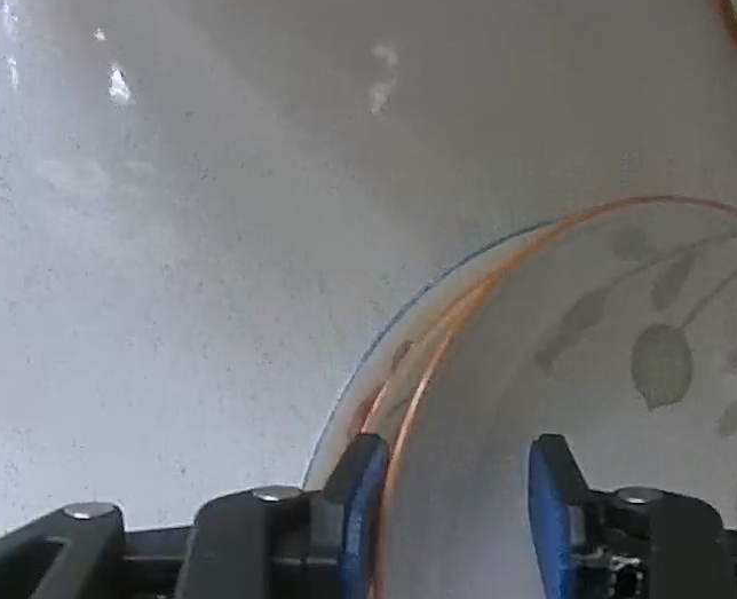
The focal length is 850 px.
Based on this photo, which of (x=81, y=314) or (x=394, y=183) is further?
(x=394, y=183)

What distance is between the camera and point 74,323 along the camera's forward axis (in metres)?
0.21

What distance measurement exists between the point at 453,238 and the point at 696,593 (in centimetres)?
18.0

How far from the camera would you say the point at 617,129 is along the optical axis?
0.28 meters

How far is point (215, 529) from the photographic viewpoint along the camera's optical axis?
0.10 meters

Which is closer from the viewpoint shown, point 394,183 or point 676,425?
point 676,425

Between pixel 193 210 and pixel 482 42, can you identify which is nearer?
pixel 193 210

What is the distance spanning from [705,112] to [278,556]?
0.26m

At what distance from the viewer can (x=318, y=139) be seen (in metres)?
0.25

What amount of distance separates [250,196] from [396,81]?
6.2cm

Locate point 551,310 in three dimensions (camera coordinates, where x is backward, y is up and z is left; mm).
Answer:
(-178, -2, -38)

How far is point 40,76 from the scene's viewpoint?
9.16 inches

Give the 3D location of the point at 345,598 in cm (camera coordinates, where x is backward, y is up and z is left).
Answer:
(-10.1, -3.6, 0.3)

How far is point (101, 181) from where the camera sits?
229mm

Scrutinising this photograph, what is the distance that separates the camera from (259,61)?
25.3 centimetres

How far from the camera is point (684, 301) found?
0.644 ft

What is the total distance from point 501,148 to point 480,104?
0.02 m

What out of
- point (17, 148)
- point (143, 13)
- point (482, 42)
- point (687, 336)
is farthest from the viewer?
point (482, 42)

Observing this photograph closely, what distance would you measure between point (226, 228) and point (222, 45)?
0.195 ft

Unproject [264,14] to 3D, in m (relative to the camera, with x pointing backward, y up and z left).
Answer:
(-0.258, 0.088, 0.034)

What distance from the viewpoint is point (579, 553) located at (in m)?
0.10

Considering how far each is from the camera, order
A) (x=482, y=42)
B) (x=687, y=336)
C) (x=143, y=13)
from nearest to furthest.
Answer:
(x=687, y=336), (x=143, y=13), (x=482, y=42)

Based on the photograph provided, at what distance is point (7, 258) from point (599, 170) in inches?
7.24
